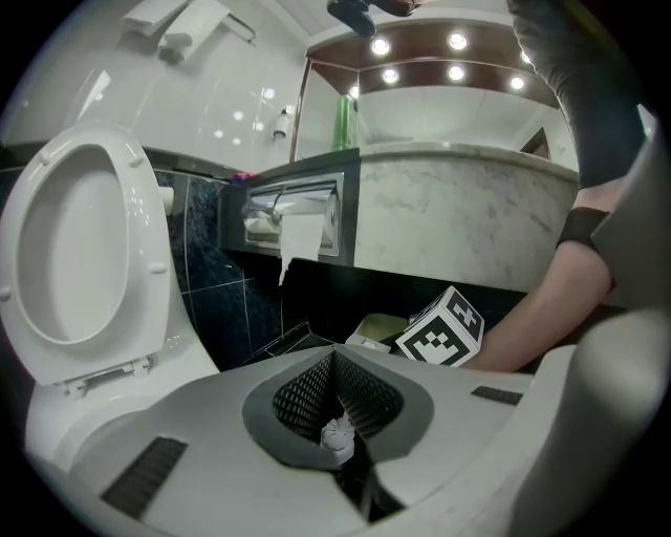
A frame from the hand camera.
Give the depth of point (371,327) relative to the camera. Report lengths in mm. 624 mm.
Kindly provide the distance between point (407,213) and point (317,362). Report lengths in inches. 10 in.
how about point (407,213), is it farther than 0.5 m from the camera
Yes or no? No.
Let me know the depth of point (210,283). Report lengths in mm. 507 mm.
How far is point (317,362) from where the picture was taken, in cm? 9 cm.
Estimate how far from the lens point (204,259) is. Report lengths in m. 0.48 m.
